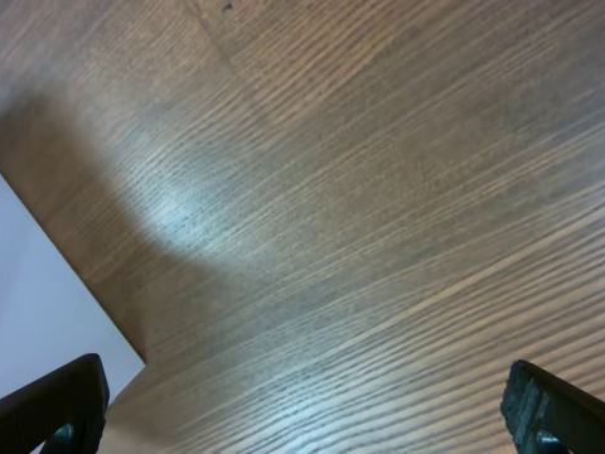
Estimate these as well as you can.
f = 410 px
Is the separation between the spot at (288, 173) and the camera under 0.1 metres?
No.

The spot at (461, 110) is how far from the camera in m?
0.192

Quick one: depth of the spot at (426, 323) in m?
0.229

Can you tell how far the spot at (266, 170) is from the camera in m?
0.224

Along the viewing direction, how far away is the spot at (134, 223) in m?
0.255

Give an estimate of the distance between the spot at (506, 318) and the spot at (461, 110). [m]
0.113

